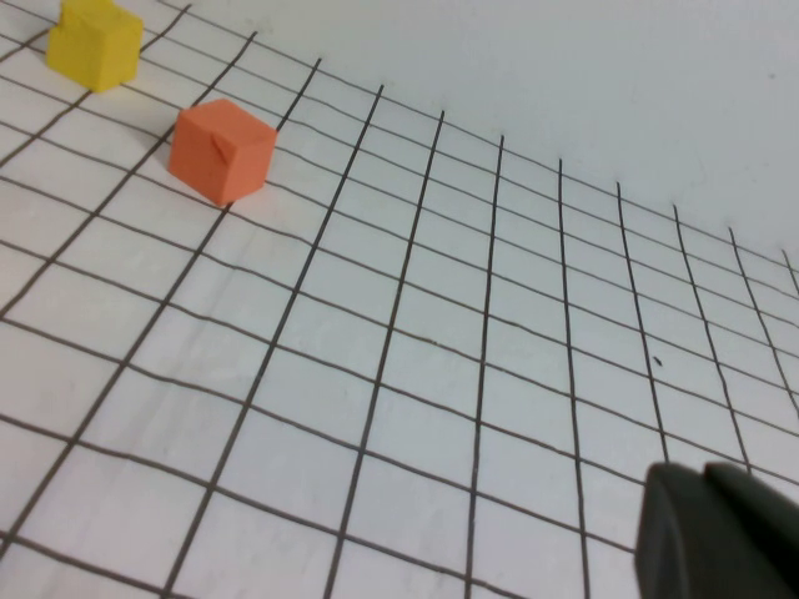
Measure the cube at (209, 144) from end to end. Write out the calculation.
Physical span ≈ 4.4 cm
Opposite edges: (176, 123), (265, 179)
Span in pixels = sqrt((265 - 176)^2 + (179 - 123)^2) = 105 px
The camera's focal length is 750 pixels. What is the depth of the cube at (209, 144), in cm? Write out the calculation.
Distance from the camera = focal length * physical span / span in pixels = 750 * 4.4 / 105 = 31.4 cm
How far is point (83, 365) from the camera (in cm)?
24.3
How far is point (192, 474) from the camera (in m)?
0.230
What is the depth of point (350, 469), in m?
0.252
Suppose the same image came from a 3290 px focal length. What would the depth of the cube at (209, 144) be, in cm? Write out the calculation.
Distance from the camera = focal length * physical span / span in pixels = 3290 * 4.4 / 105 = 137.9 cm
